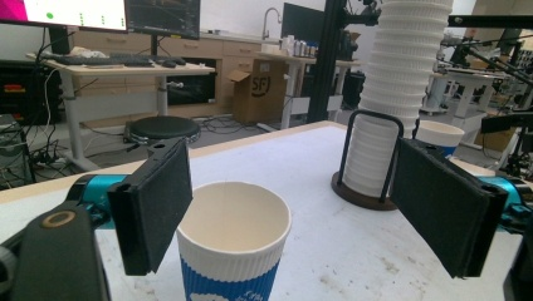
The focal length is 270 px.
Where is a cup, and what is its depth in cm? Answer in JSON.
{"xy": [231, 232], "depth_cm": 21.5}
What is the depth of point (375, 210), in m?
0.366
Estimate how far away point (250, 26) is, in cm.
338.7
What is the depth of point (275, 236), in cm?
19.3
